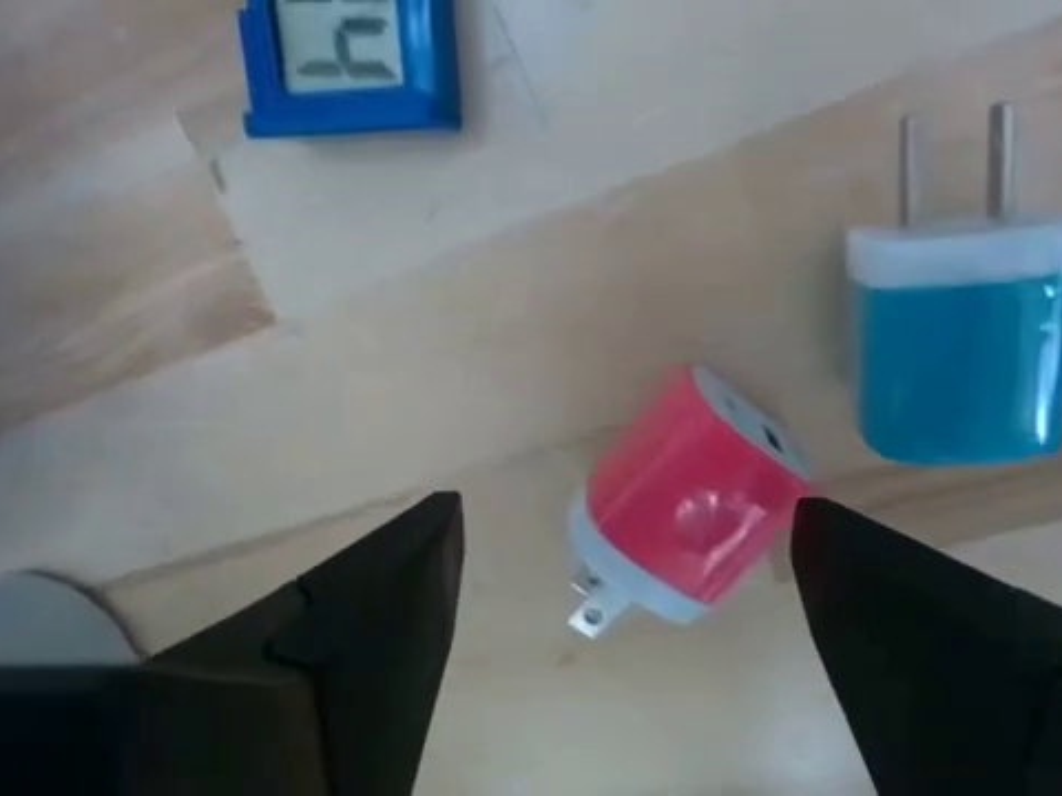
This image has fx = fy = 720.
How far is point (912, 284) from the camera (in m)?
0.102
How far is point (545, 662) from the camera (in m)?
0.168
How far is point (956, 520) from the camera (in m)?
0.142
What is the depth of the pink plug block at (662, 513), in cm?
12.1
